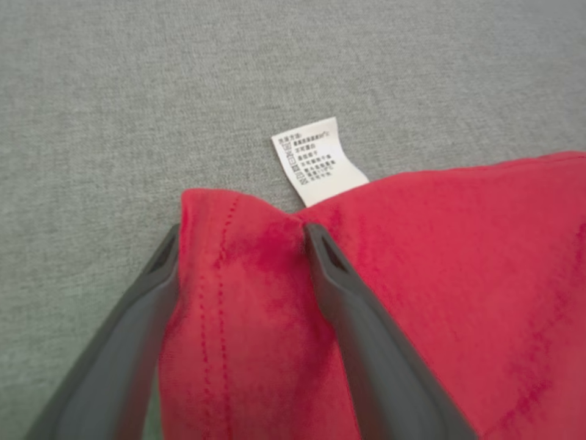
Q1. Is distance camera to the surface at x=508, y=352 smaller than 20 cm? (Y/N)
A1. Y

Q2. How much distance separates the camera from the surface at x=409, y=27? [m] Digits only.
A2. 0.153

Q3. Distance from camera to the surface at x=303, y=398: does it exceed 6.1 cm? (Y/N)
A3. Y

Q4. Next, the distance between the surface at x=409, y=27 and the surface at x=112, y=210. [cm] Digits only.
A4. 16.3

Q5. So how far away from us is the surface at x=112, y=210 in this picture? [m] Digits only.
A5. 0.094

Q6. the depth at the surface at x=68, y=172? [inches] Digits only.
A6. 3.7

